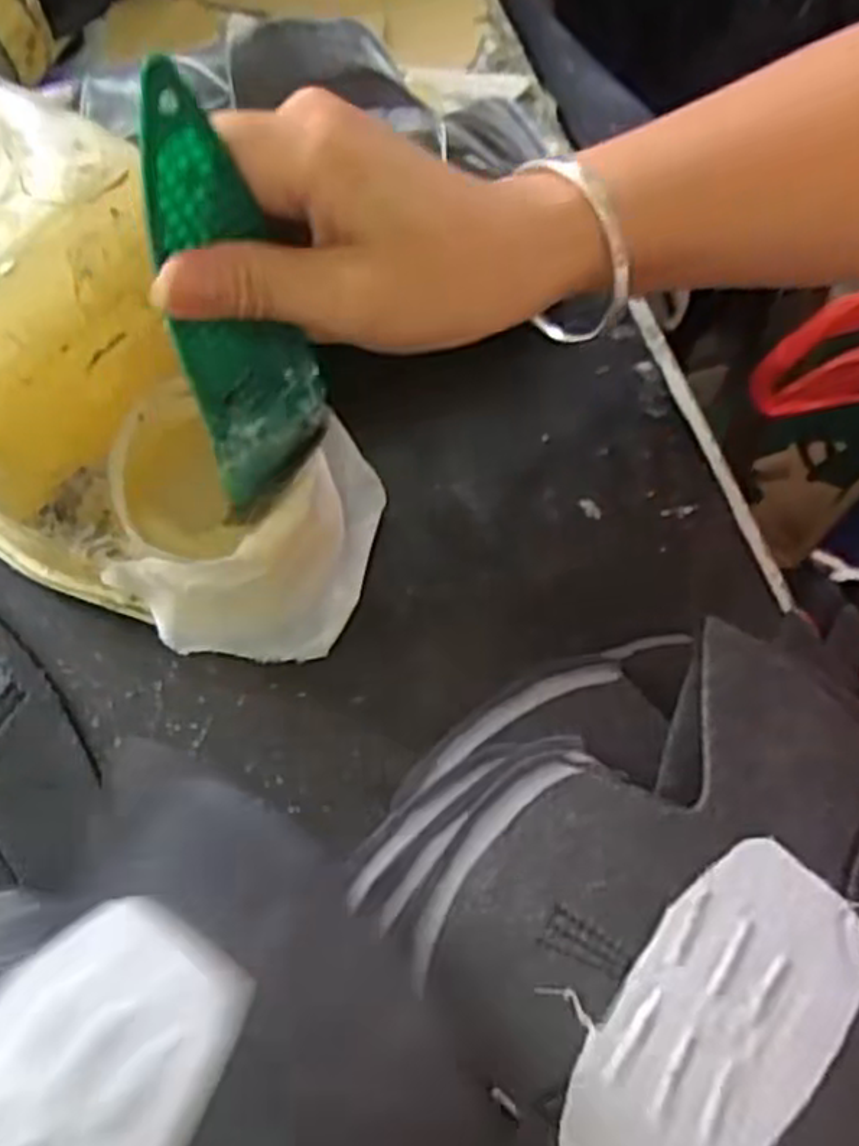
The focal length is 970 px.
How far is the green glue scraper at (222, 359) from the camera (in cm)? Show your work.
Edges: (150, 60), (287, 485)
Actual span ≈ 12.8 cm
Span in pixels = √((287 − 150)² + (485 − 60)²) = 447 px
Depth = focal length × actual span ÷ span in pixels = 970 × 12.8 ÷ 447 = 27.8 cm
